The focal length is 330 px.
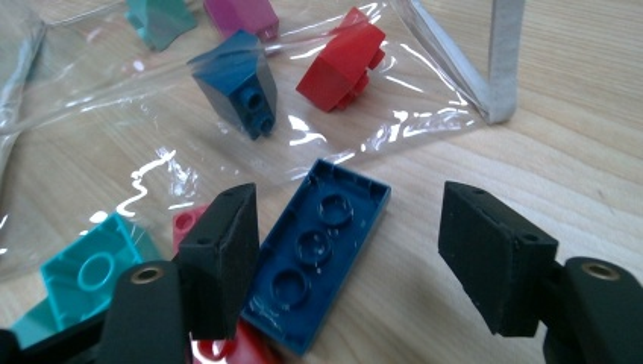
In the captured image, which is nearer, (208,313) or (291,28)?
(208,313)

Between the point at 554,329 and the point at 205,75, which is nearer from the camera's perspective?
the point at 554,329

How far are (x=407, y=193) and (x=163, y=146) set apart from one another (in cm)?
12.2

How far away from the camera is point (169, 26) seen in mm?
203

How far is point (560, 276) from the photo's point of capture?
6.4 centimetres

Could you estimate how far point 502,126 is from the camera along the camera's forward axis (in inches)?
5.55

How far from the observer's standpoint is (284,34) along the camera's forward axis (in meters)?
0.20

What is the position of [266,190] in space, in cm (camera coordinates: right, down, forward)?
(-2.4, 0.4, 14.4)

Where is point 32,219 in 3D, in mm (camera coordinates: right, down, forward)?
(-139, 18, 158)

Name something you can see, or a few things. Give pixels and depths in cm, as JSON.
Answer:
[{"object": "dark blue flat brick", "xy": [322, 251], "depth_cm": 11.8}, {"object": "red brick", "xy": [341, 69], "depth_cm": 13.0}, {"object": "teal brick", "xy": [87, 273], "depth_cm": 11.6}]

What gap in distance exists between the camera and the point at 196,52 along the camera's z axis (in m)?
0.20

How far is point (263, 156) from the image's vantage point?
153 mm

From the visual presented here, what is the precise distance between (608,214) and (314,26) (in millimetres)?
168

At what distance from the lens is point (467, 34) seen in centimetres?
17.2

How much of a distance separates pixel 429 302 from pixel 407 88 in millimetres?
98

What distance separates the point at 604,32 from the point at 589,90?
39mm

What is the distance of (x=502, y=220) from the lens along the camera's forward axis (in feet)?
0.24

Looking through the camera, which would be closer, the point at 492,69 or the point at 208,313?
the point at 208,313
